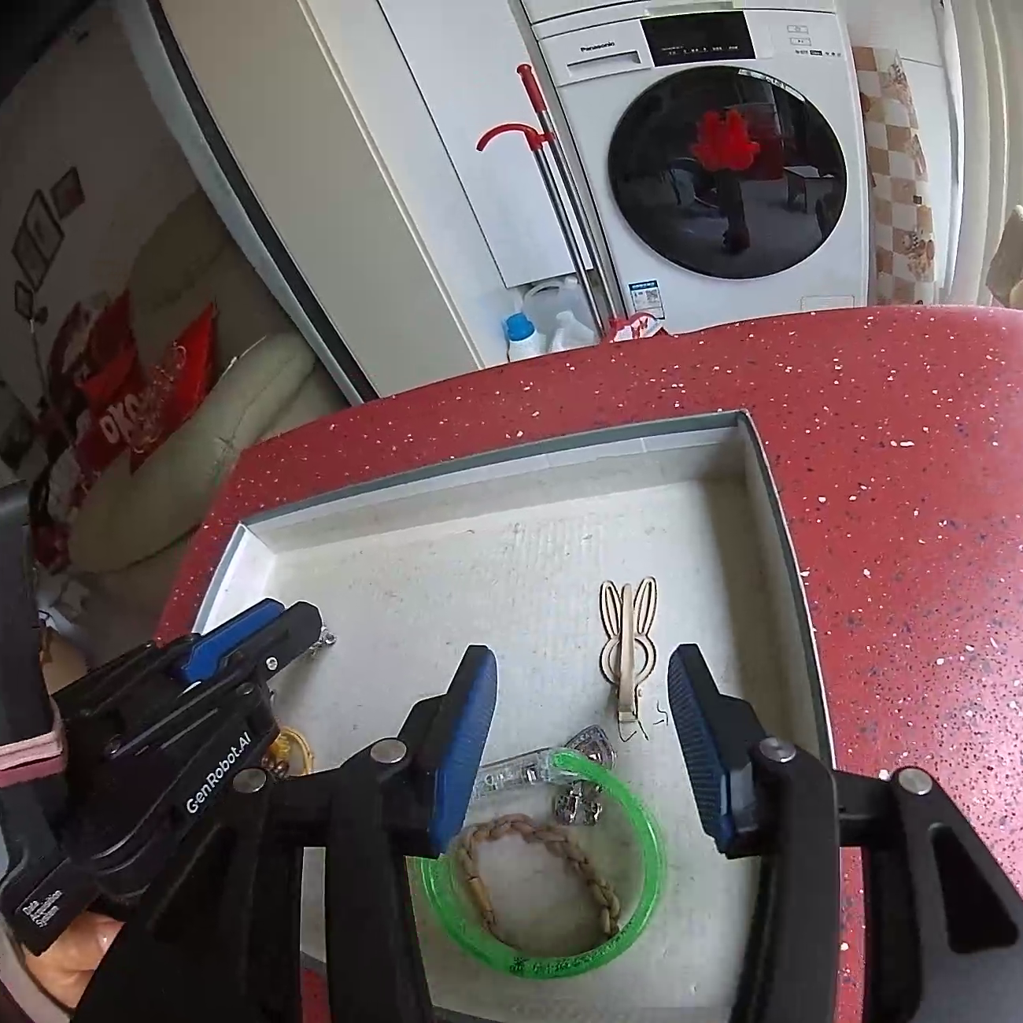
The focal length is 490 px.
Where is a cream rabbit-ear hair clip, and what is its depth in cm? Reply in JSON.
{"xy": [629, 655], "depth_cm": 16.8}
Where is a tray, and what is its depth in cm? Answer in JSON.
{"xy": [498, 548], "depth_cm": 21.8}
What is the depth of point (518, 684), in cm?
17.5
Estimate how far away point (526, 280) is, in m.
1.050
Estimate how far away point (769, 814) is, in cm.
6.6
